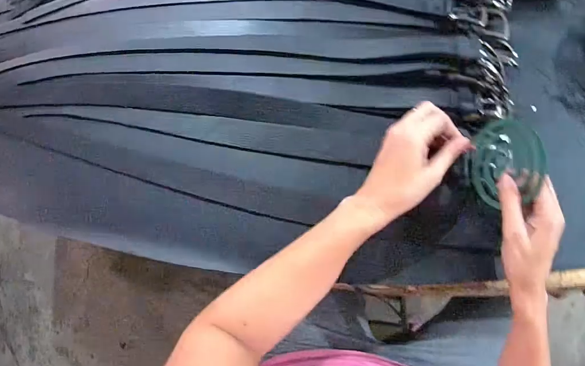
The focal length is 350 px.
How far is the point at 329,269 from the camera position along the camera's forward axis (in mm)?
338

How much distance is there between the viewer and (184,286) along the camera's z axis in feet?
3.469

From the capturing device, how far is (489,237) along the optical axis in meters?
0.335

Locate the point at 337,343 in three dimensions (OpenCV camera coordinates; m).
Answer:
(0.054, 0.208, 0.423)

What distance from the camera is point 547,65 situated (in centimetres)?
37.1

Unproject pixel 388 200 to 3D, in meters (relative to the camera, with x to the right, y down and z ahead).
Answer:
(0.087, 0.016, 0.313)

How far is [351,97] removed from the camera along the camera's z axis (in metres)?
0.373

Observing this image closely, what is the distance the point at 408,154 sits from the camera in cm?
30.6

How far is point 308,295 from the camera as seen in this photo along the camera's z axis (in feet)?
1.110

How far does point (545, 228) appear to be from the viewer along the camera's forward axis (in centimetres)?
25.7

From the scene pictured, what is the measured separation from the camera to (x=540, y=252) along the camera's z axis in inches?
10.24

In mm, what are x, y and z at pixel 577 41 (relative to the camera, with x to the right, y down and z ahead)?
(425, -210, 369)
